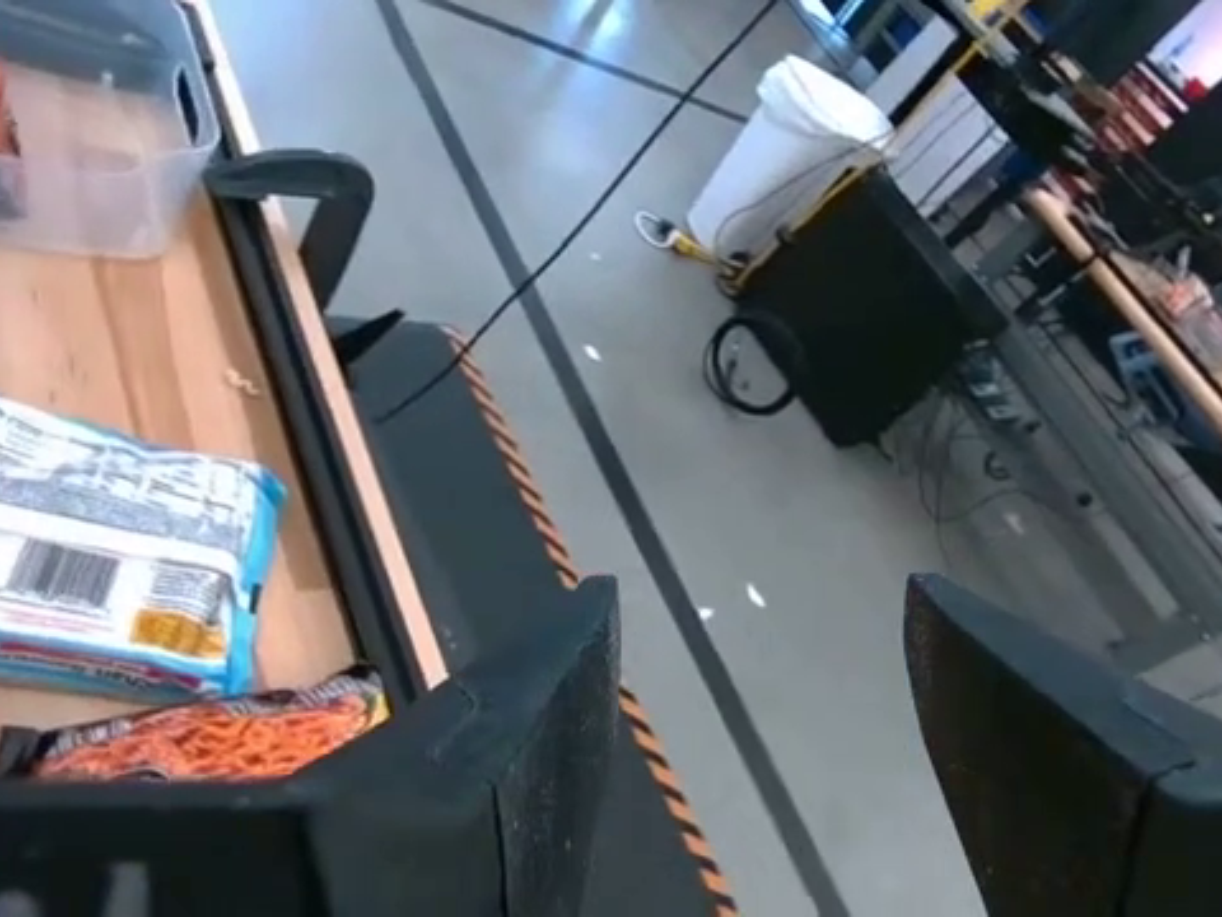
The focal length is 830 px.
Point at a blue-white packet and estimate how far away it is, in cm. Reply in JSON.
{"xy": [80, 538], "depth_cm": 30.9}
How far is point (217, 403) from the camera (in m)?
0.418
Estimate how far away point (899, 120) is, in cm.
282.1
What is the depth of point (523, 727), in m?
0.065
